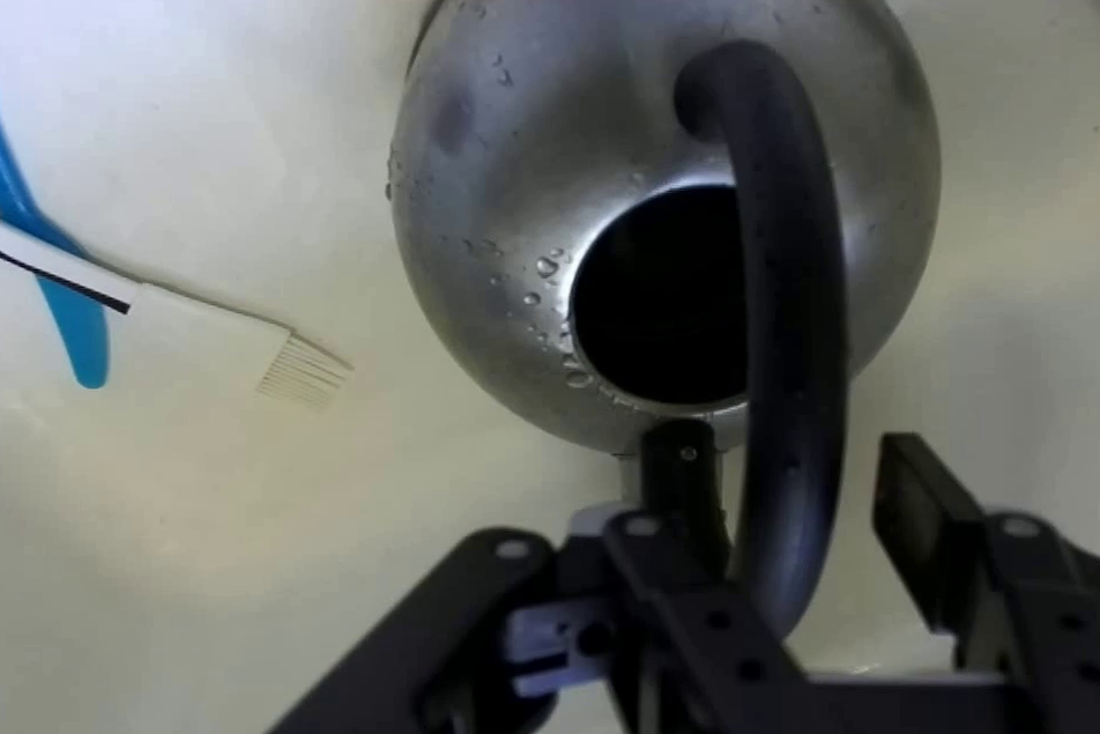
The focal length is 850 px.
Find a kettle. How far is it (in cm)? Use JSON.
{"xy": [664, 187], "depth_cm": 23.1}
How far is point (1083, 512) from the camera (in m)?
0.323
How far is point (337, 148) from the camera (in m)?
0.326
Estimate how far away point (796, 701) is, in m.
0.082
